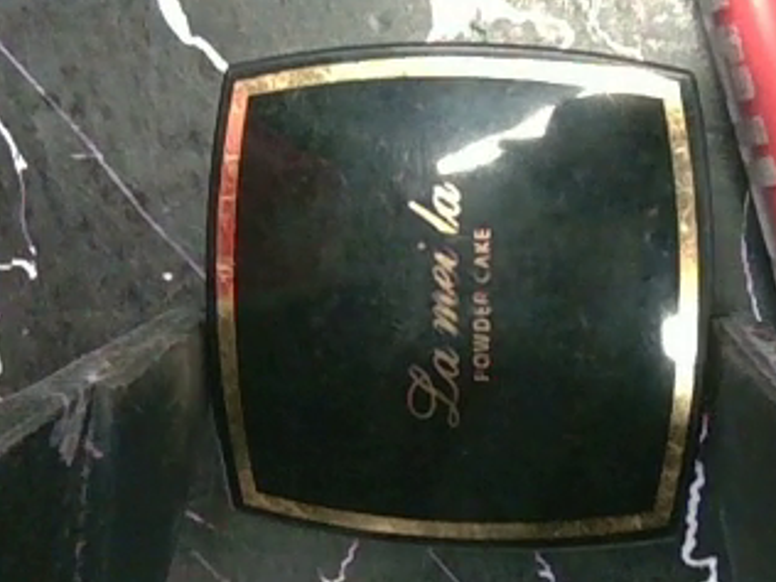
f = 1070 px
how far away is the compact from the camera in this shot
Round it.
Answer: 13 cm from the camera.
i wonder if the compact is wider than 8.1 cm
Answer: No.
